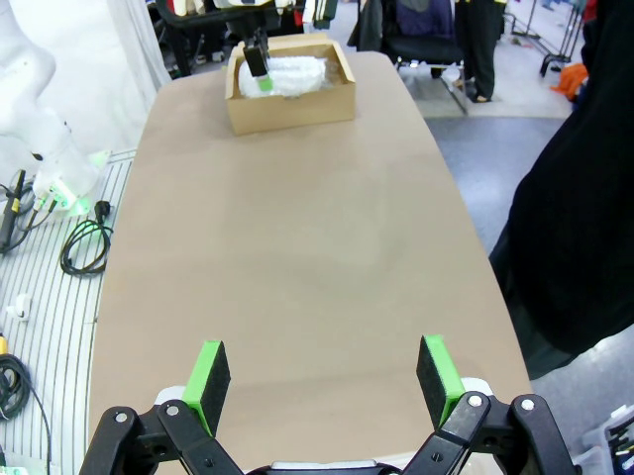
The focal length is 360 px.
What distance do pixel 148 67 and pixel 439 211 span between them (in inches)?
76.78

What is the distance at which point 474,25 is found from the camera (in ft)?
6.04

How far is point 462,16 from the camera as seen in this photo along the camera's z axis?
1.88 meters

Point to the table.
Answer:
(298, 228)

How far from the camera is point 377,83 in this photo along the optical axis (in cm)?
75.9

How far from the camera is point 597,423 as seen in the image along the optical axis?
1057mm

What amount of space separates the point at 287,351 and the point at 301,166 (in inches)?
12.74

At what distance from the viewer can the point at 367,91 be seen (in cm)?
74.1

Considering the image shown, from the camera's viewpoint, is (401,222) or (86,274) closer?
(401,222)

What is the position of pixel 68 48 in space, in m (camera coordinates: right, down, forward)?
(-1.238, -0.977, 1.296)

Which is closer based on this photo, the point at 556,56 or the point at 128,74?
the point at 128,74

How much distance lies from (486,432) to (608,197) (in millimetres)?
443

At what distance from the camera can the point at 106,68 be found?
4.834ft

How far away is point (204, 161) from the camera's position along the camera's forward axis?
64.6 cm

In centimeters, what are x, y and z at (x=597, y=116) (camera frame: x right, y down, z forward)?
(37.3, -17.2, 35.6)

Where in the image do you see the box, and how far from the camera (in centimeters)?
(288, 104), 63.8 centimeters

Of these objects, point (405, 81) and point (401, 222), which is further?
point (405, 81)

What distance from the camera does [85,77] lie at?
1.47m

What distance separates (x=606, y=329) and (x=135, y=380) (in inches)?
27.88
